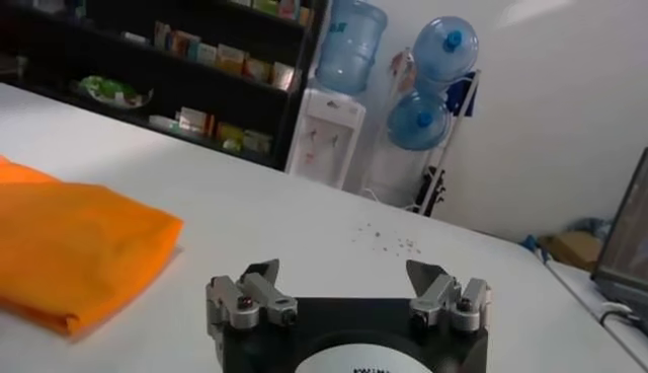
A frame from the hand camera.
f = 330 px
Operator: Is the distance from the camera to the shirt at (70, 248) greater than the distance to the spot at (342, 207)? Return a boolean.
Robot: false
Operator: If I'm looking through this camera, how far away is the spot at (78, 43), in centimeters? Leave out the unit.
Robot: 186.3
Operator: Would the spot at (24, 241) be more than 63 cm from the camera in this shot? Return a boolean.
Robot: false
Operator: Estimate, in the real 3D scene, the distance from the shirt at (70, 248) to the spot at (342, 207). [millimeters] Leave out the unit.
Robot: 408
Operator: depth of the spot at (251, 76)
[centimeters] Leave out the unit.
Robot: 178.1
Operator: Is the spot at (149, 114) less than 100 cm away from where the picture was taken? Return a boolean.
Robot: false
